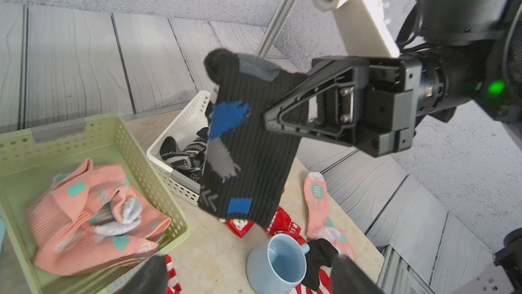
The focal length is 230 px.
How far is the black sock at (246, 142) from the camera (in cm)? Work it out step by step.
Actual span ≈ 13.8 cm
Edge pixels: (238, 219), (257, 56)
Apparent span = sqrt((257 - 238)^2 + (219 - 56)^2) = 164 px
Depth = focal length * actual span / apparent span = 230 * 13.8 / 164 = 19.4 cm
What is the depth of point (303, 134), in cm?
18.5
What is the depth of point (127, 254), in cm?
36.9
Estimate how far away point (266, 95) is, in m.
0.186
